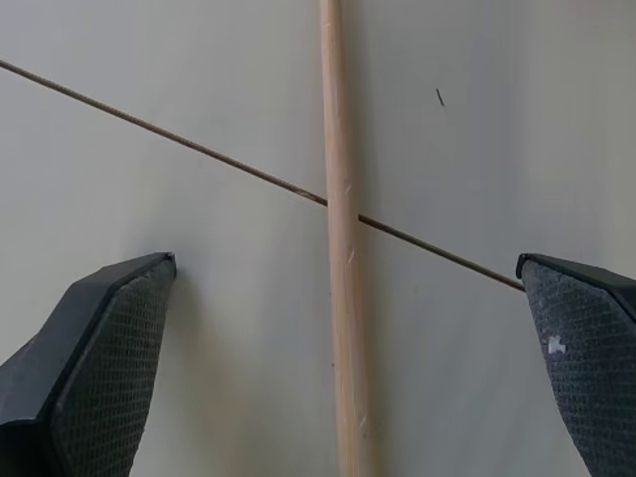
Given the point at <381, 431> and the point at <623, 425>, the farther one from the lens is the point at <381, 431>.
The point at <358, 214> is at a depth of 4.4 inches.
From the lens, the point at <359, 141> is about 4.6 inches away.
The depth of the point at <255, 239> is 4.2 inches.
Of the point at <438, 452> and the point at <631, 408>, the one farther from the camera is the point at <438, 452>.
